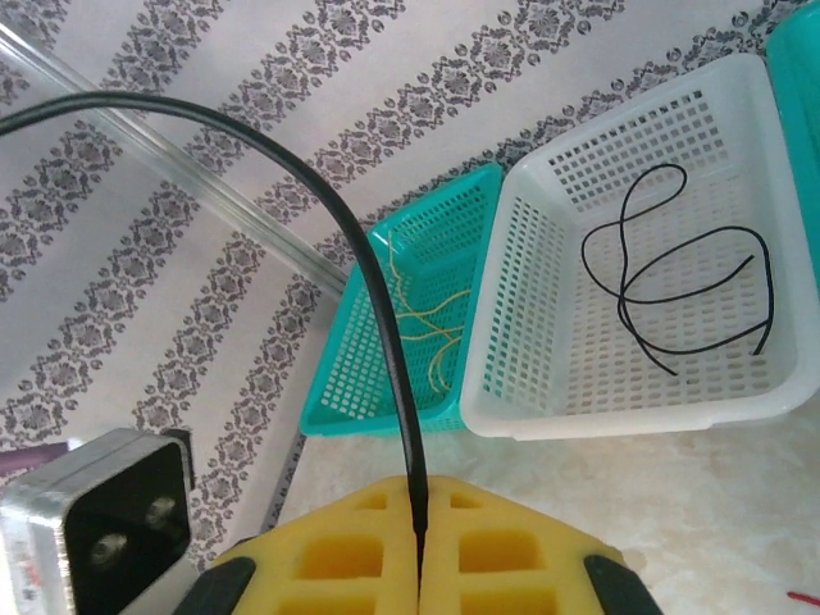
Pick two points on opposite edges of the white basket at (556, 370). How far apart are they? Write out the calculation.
Physical span ≈ 26.8 cm
Edge pixels: (482, 280), (803, 228)
Span in the image = sqrt((803 - 482)^2 + (280 - 228)^2) = 325 px
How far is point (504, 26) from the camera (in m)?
0.533
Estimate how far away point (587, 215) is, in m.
0.600
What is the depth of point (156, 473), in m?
0.148
